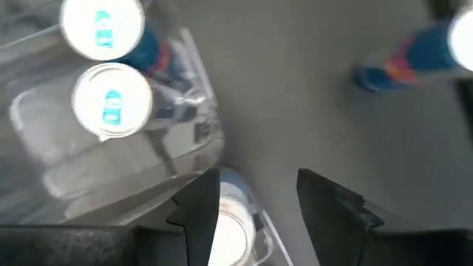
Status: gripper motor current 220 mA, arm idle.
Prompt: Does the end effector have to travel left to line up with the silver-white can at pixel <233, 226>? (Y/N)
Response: Y

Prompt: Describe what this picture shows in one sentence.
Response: Seen from above, a dark two-fingered gripper hovers near a clear container holding blue containers with white tops, with another blue and red one standing outside it.

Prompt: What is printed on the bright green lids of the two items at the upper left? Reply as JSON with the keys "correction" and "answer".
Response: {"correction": "The lids are white, not bright green.", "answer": "Each has a small light-blue mark on it."}

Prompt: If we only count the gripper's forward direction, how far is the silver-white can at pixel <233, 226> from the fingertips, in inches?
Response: About 2.2 in, forward only.

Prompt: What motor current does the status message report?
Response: The reported gripper motor current is 220 mA.

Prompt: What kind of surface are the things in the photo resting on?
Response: They are on a plain grey surface.

